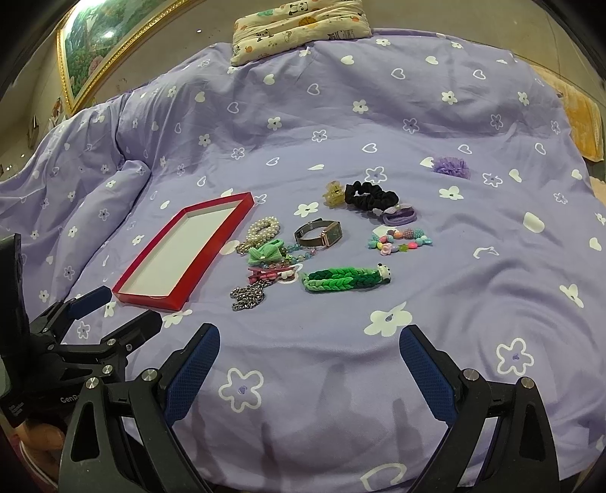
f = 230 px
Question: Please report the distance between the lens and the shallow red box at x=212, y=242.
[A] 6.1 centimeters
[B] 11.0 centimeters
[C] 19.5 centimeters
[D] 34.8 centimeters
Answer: D

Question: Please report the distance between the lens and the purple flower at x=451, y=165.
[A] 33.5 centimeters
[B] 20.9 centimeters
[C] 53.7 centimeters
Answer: A

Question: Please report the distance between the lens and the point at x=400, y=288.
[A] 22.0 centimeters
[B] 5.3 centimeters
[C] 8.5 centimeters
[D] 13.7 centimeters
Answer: A

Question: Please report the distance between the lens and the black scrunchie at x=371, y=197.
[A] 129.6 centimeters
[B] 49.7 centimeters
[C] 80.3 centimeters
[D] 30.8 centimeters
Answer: D

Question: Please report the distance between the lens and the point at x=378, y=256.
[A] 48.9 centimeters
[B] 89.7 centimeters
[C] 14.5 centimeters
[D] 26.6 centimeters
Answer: D

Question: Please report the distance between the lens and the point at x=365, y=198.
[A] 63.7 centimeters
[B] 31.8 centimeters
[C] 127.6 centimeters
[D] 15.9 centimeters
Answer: B

